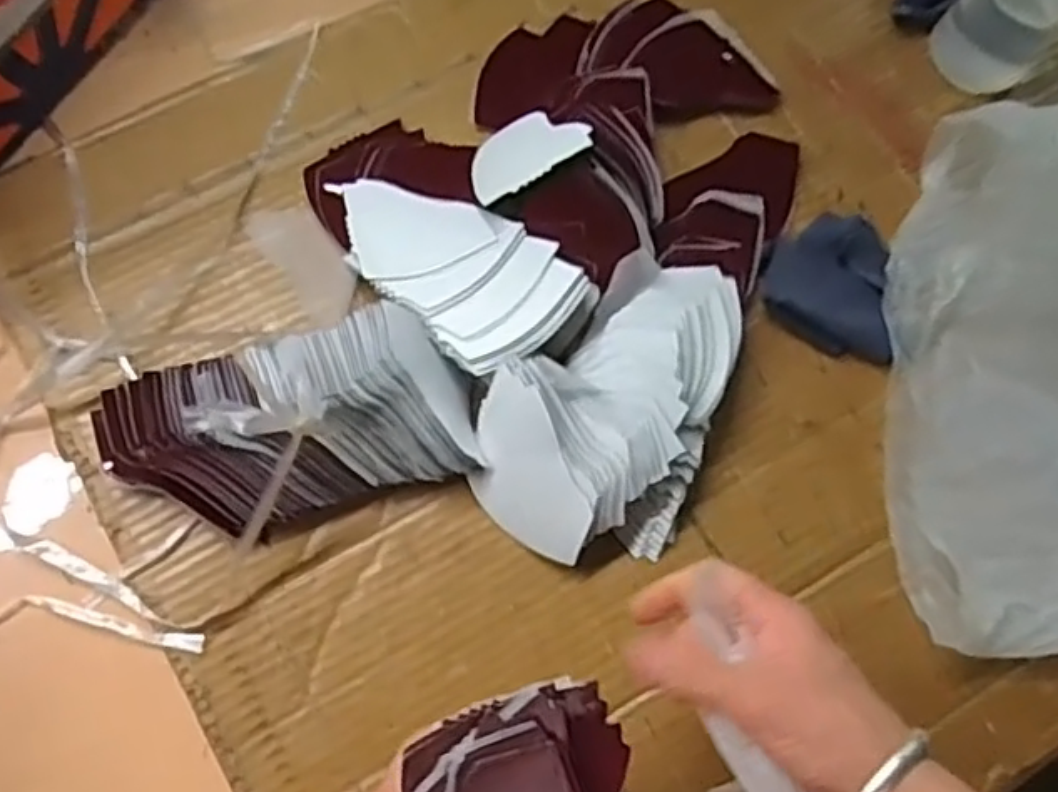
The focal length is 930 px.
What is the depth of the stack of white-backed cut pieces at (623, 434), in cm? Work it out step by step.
Opposite edges: (659, 271), (657, 560)
Real size ~ 16.1 cm
Size in pixels = sqrt((659 - 657)**2 + (560 - 271)**2) = 289 px
Depth = focal length * real size / size in pixels = 930 * 16.1 / 289 = 51.8 cm
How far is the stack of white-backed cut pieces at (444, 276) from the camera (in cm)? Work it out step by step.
Opposite edges: (358, 179), (543, 347)
Real size ~ 14.4 cm
Size in pixels = sqrt((543 - 358)**2 + (347 - 179)**2) = 250 px
Depth = focal length * real size / size in pixels = 930 * 14.4 / 250 = 53.6 cm
